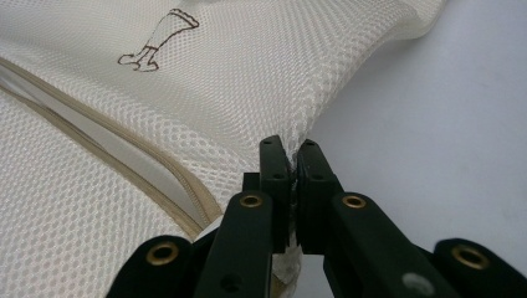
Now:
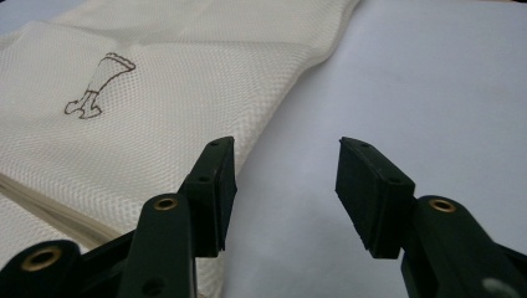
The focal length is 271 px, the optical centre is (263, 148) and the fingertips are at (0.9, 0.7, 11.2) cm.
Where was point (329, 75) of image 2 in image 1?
[417, 63]
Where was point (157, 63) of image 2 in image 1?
[222, 23]
